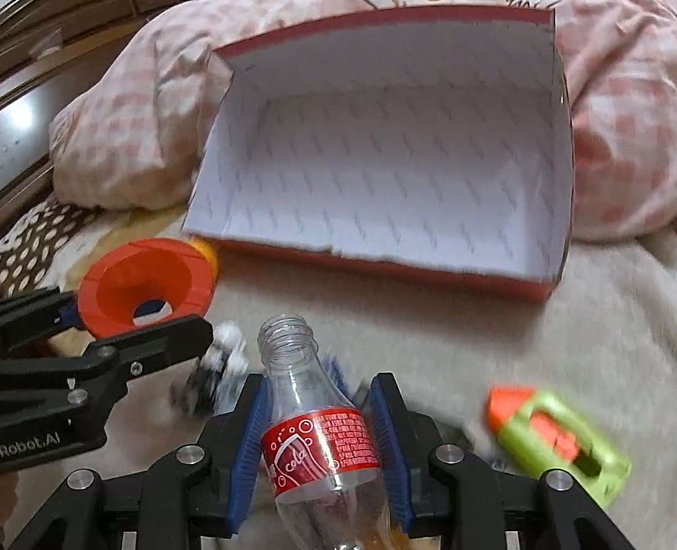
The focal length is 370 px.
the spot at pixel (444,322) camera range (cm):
22
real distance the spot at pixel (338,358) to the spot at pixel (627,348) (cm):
18
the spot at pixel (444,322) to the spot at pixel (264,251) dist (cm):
14
